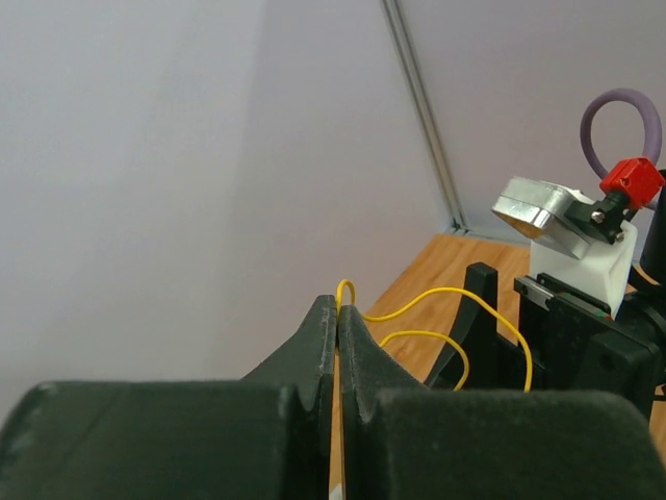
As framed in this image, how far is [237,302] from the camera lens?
0.81 m

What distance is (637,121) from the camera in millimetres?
744

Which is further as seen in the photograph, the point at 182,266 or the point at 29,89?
the point at 182,266

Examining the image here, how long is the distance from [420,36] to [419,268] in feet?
1.66

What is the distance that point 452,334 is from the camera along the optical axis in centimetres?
28.5

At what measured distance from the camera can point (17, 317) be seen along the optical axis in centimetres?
58.7

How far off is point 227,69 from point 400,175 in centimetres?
46.3

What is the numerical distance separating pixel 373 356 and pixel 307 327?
0.03 metres

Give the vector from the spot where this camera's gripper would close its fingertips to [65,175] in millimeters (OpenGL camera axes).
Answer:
(-355, 118, -446)

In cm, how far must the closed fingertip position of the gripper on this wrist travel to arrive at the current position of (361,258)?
84.5

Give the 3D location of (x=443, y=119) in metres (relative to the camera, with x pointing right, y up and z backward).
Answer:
(0.252, 0.296, -1.017)

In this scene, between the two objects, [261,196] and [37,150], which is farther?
[261,196]

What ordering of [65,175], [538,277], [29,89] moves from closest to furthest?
[538,277]
[29,89]
[65,175]

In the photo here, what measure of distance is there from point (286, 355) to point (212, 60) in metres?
0.70

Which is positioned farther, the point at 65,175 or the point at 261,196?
the point at 261,196

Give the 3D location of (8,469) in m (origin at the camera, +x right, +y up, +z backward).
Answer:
(-0.022, -0.015, -0.031)

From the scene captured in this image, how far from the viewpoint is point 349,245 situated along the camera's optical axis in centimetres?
96.0

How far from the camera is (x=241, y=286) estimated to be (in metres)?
0.81

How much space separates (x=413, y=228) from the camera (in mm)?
1092

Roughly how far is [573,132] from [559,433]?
0.94 m

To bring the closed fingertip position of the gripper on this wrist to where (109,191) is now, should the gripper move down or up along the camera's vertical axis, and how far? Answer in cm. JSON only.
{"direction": "up", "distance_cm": 10.3}

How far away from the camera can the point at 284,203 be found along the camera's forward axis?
32.82 inches

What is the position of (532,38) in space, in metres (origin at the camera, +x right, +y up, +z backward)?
(0.348, 0.370, -0.777)

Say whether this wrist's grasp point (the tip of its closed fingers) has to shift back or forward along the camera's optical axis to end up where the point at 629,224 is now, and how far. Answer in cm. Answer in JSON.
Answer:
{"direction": "forward", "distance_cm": 7.1}

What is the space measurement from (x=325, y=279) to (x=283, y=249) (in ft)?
0.42

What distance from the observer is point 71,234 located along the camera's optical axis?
612 mm

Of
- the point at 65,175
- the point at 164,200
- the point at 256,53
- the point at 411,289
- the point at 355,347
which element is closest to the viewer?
the point at 355,347
